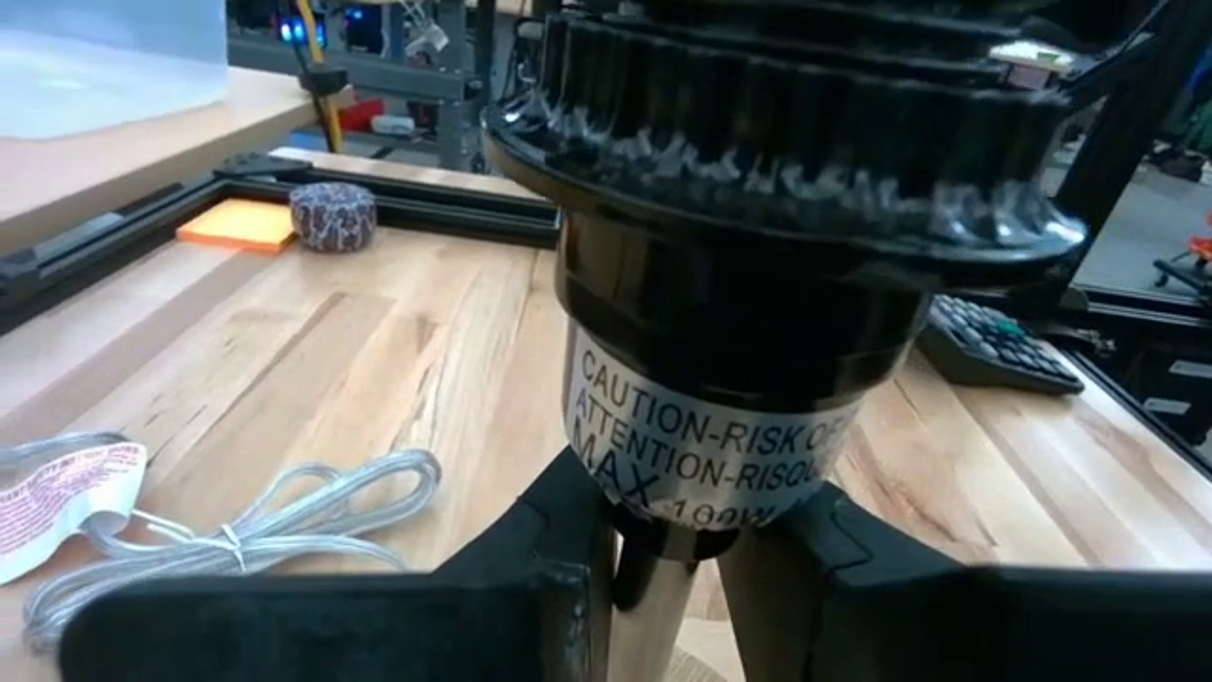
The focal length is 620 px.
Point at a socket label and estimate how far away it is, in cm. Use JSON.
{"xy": [709, 465], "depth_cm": 6.5}
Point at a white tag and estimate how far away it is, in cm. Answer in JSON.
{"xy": [82, 489], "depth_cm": 21.3}
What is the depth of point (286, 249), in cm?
39.5
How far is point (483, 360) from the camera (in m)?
0.330
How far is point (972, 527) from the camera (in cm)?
28.5
